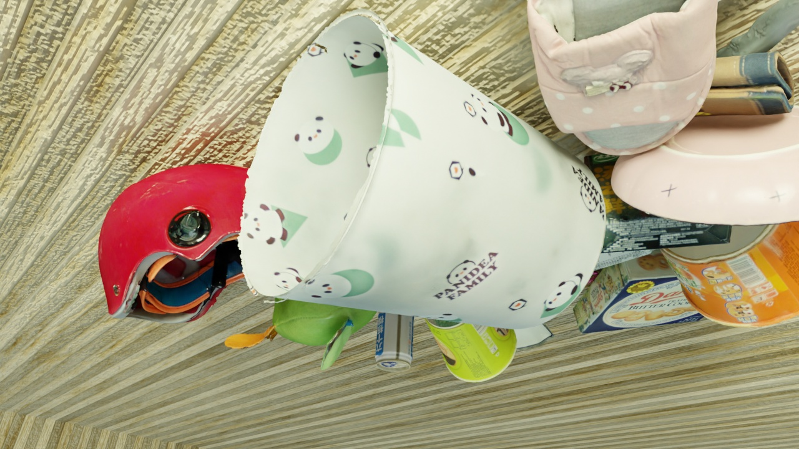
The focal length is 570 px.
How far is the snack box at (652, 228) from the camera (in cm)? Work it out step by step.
Edges: (584, 158), (729, 241)
Physical size ~ 15.9 cm
Size in the image = sqrt((729 - 584)**2 + (241 - 158)**2) = 167 px
Distance from the camera = focal length * physical size / size in the image = 570 * 15.9 / 167 = 54.3 cm
